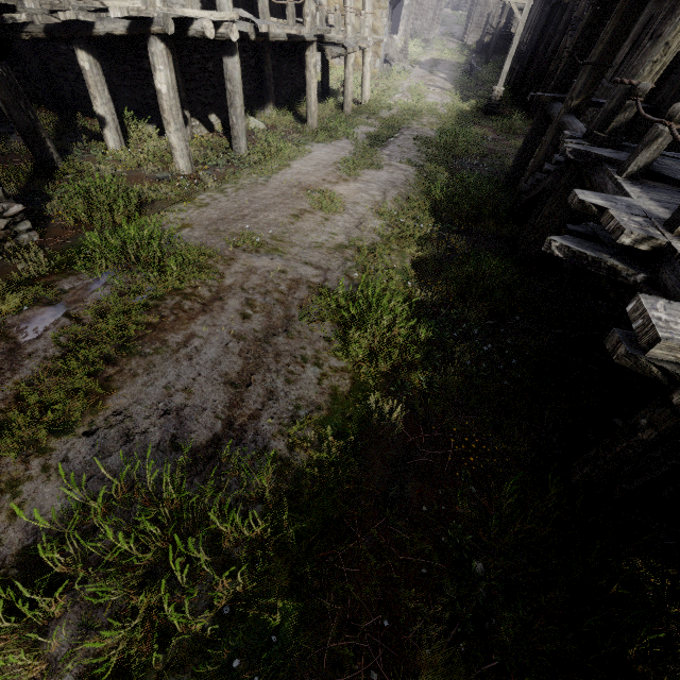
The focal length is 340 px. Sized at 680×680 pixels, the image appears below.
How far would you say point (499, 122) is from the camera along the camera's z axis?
1727cm

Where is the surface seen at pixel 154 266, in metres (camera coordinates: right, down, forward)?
(-2.64, -1.05, 4.85)

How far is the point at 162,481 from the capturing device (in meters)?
2.68

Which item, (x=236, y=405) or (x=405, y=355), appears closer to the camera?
(x=236, y=405)

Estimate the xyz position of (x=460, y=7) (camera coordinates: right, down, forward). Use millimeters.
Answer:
(23786, -65491, 67062)

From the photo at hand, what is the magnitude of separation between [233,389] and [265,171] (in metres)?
6.62

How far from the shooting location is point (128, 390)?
3328mm

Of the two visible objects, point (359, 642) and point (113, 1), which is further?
point (113, 1)

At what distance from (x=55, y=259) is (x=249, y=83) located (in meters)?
11.0

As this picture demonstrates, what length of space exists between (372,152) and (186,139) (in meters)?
5.47

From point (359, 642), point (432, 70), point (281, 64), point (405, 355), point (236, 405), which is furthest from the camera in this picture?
point (432, 70)

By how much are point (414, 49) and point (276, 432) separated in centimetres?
4383

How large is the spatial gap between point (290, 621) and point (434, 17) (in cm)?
5532

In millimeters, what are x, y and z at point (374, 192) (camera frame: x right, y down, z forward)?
(825, -3517, 8125)

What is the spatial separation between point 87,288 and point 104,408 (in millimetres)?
2029

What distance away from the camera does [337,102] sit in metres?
16.6

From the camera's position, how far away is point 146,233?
491 cm

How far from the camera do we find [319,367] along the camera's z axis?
3883 millimetres

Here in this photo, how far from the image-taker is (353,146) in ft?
36.5

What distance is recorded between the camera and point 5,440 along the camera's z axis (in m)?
2.79

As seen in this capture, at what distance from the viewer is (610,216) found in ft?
10.8

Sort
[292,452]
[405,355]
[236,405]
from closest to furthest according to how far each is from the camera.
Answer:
1. [292,452]
2. [236,405]
3. [405,355]

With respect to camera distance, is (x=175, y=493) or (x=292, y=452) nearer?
(x=175, y=493)
